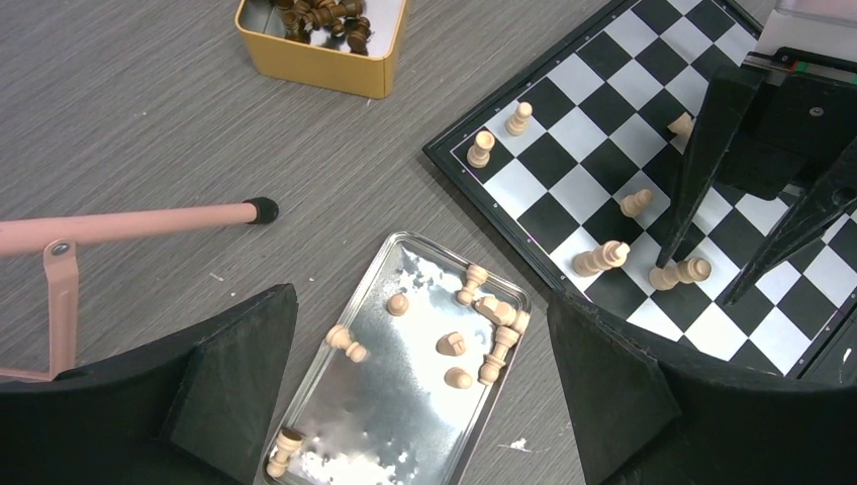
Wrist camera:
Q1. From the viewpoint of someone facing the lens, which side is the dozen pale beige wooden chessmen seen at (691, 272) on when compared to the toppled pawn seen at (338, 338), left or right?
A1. left

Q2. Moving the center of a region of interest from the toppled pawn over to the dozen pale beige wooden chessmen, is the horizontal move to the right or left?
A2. right

